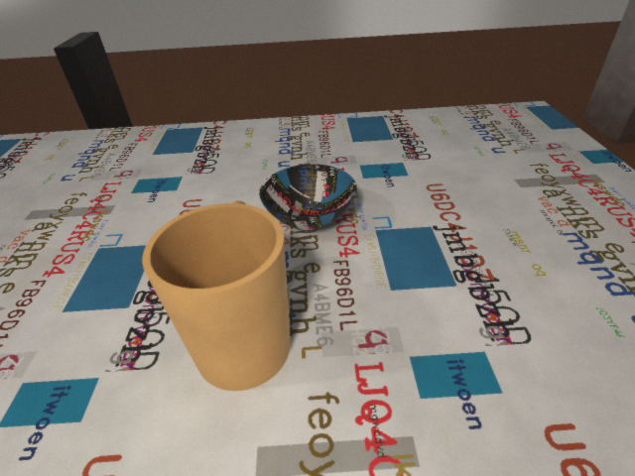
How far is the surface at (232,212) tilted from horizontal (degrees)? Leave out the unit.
87

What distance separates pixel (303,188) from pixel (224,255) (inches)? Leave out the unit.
6.0

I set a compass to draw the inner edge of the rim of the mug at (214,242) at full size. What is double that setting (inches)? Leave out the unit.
2.6

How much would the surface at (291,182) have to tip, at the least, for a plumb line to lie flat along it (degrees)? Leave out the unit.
33

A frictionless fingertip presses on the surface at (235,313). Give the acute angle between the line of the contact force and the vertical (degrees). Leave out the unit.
87

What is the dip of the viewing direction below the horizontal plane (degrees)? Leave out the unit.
40

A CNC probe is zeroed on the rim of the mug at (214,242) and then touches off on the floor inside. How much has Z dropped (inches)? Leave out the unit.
3.6

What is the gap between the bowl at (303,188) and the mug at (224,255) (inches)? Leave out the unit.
1.4

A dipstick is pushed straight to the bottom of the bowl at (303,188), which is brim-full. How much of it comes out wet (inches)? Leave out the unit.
1.3

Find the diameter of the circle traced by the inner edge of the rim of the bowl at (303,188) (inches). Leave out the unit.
3.3

